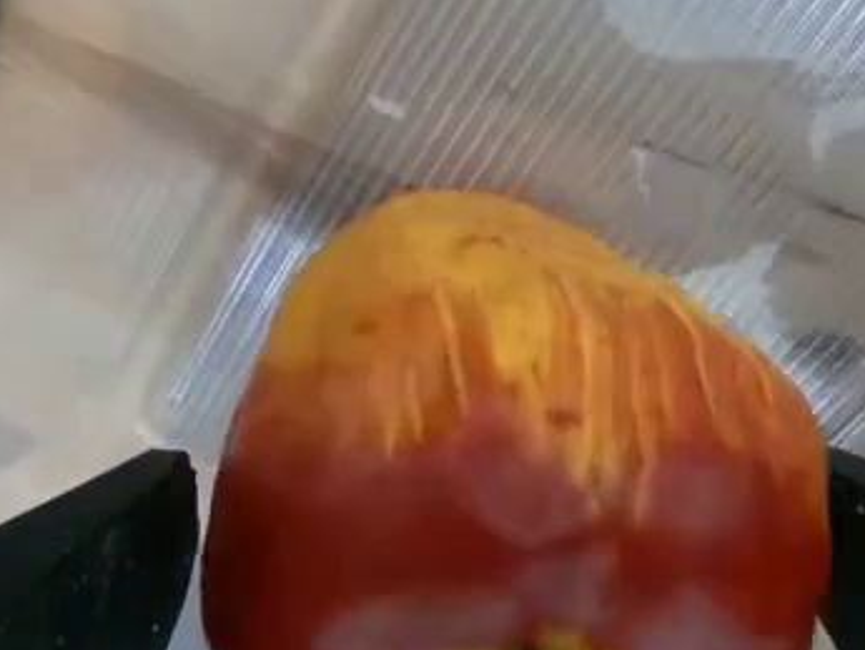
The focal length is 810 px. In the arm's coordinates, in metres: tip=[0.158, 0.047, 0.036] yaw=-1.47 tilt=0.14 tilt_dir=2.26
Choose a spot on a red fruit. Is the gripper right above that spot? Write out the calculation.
Red fruit: at (505, 450)
Spot straight below the gripper: (501, 465)
Error right in the image ≈ 0.000 m
Error up in the image ≈ 0.020 m
Image right, in the arm's axes = (cos(yaw), sin(yaw)) = (cos(-1.47), sin(-1.47)) = (0.101, -0.995)
Image up, in the arm's axes = (-sin(yaw), cos(yaw)) = (0.995, 0.101)
Move = error right · image right + error up · image up = 0.000 · (0.101, -0.995) + 0.020 · (0.995, 0.101) = (0.020, 0.002) m
Target = tip + move = (0.158, 0.047) + (0.020, 0.002) = (0.178, 0.049) m
Length of the move = √(0.020² + 0.002²) = 0.02010 m
Lined up (within 0.02 m)? 0.02010 ≥ 0.02, so no
